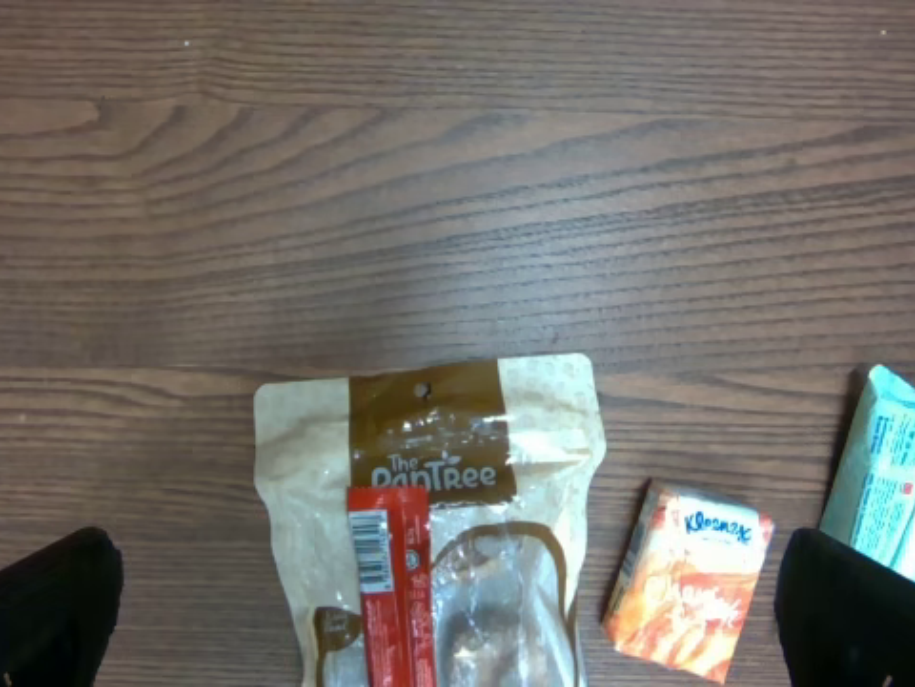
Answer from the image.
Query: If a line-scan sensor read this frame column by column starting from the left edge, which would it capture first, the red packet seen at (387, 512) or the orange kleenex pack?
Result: the red packet
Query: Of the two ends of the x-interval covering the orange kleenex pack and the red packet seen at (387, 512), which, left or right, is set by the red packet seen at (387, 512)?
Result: left
